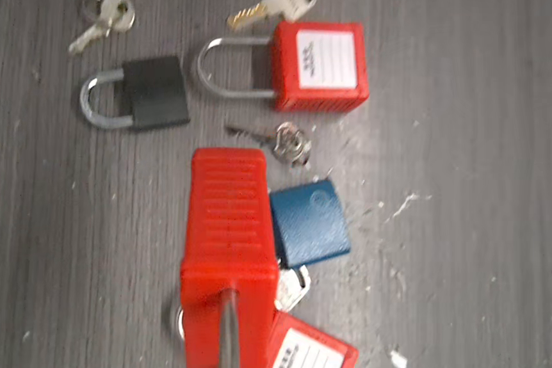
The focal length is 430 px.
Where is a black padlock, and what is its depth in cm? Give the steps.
Location: (152, 80)
Endpoints: (127, 62), (137, 129)
Span in the image = √((137 - 127)² + (129 - 62)²) = 68 px
Physical span ≈ 3.2 cm
Distance = focal length × physical span / span in the image = 430 × 3.2 / 68 = 20.2 cm
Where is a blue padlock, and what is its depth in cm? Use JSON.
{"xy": [306, 208], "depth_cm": 21.4}
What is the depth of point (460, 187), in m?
0.25
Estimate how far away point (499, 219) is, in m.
0.25
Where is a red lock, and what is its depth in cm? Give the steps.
Location: (319, 69)
Endpoints: (195, 64), (366, 68)
Span in the image = √((366 - 195)² + (68 - 64)²) = 171 px
Physical span ≈ 8.8 cm
Distance = focal length × physical span / span in the image = 430 × 8.8 / 171 = 22.1 cm
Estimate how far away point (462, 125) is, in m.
0.25
